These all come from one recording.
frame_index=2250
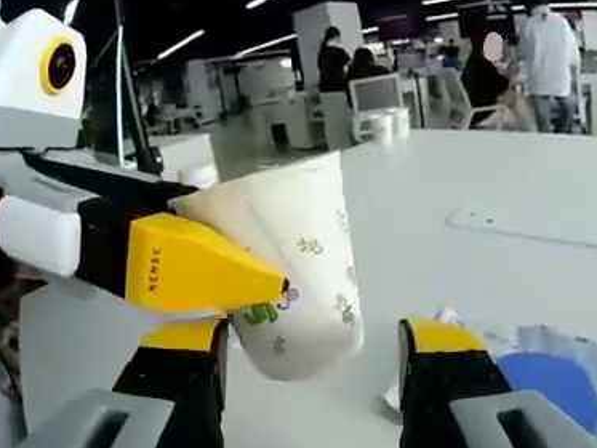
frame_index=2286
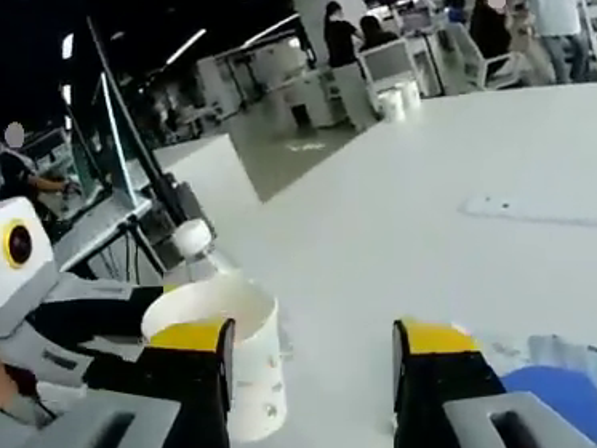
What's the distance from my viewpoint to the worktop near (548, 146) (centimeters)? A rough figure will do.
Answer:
45cm
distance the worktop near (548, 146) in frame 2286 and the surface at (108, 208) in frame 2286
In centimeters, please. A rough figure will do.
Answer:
88cm
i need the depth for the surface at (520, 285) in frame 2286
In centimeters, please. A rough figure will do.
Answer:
28cm
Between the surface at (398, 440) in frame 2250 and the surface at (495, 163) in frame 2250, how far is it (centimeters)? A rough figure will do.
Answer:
61cm
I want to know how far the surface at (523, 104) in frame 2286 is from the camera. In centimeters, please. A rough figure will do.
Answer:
64cm
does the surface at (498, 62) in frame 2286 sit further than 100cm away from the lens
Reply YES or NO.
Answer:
YES
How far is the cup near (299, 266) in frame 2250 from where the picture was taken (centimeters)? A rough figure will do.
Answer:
11cm
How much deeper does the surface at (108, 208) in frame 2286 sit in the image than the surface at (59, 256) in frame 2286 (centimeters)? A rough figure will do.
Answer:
12cm
